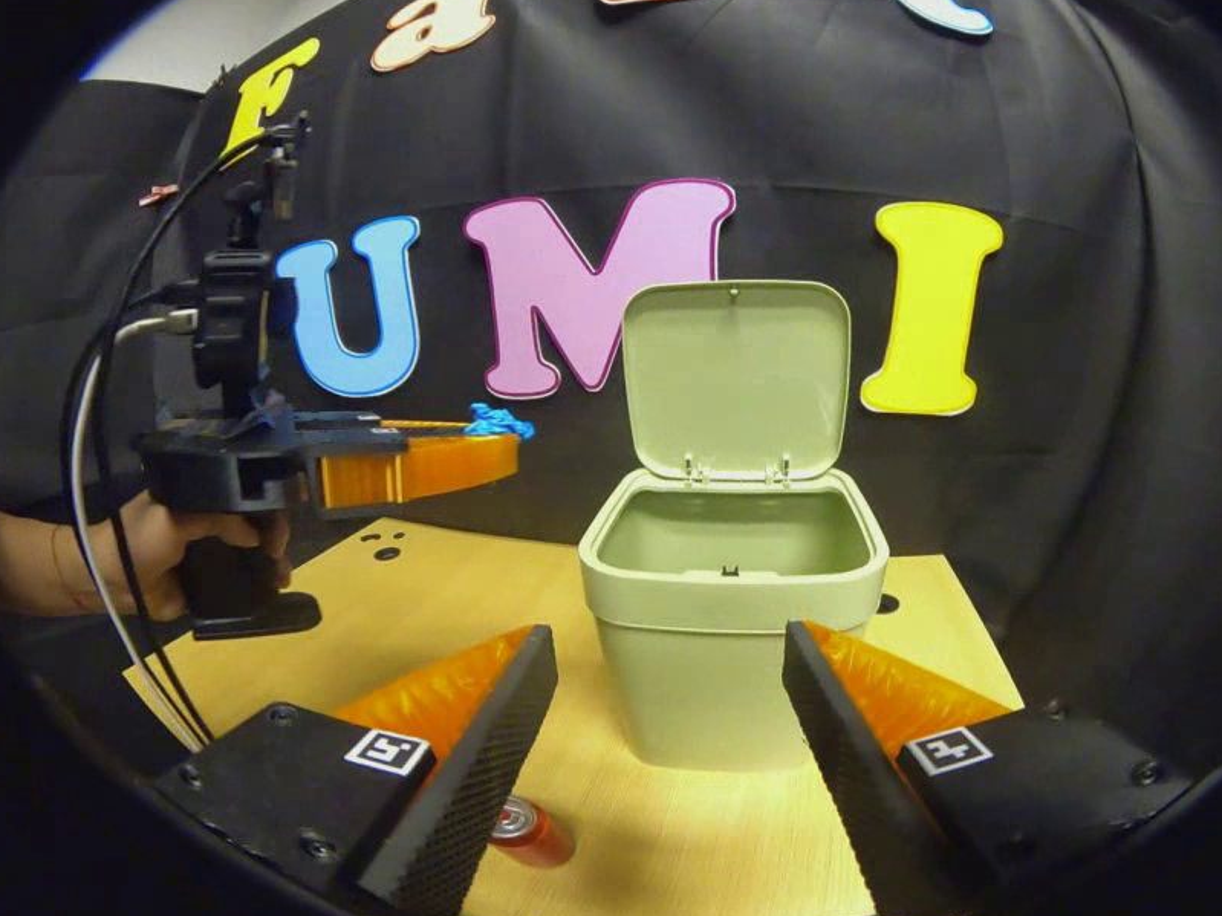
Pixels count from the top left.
Does the lid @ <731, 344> have a width below 40 centimeters?
Yes.
Image-space vertical direction needed to move the lid onto the pale green plastic garbage bin @ <731, 548>: up or down?
down
